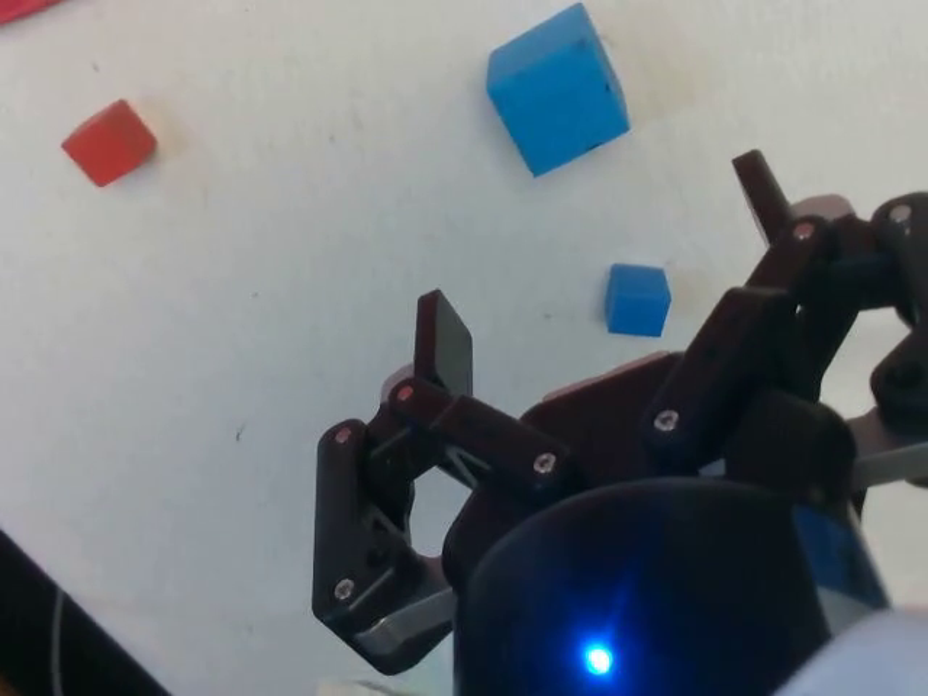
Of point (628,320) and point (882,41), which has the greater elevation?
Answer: point (628,320)
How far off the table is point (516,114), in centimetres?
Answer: 4.8 cm
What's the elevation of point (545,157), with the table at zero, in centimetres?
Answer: 4.8 cm
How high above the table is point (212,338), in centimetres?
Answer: 0.0 cm
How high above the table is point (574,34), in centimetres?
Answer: 3.9 cm
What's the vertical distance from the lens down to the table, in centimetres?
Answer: 43.6 cm
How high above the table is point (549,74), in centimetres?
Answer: 4.9 cm
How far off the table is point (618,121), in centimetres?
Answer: 4.8 cm
